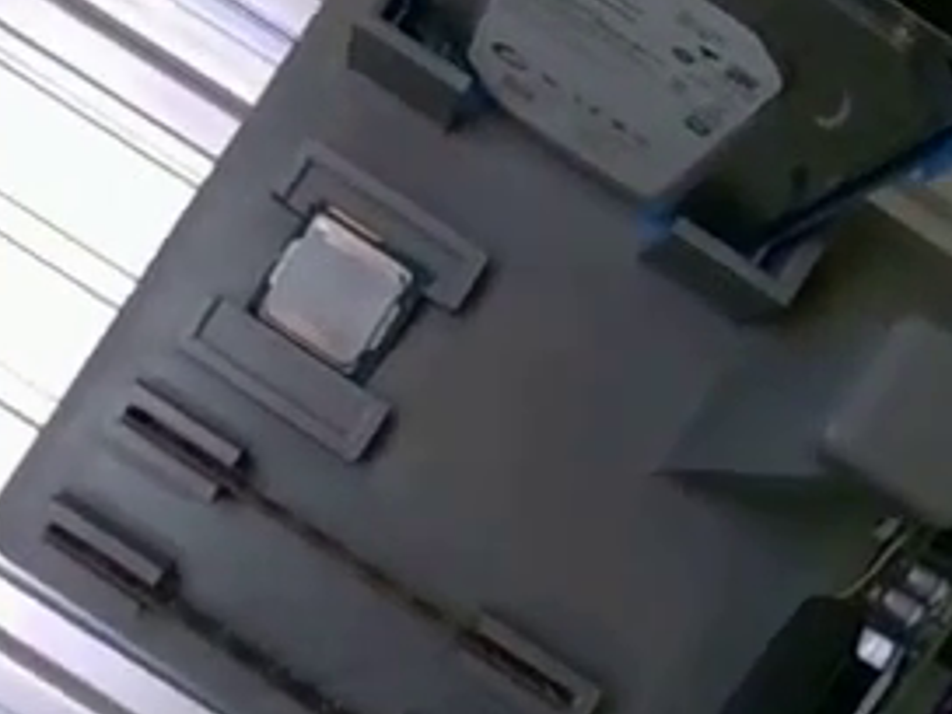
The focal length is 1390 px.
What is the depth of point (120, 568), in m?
0.35
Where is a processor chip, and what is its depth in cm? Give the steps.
Location: (337, 288)
Endpoints: (281, 253), (385, 330)
Apparent size = sqrt((385 - 281)^2 + (330 - 253)^2) = 129 px
Physical size: about 3.4 cm
Depth = focal length * physical size / apparent size = 1390 * 3.4 / 129 = 36.6 cm
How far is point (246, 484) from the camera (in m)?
0.36
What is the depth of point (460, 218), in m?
0.37
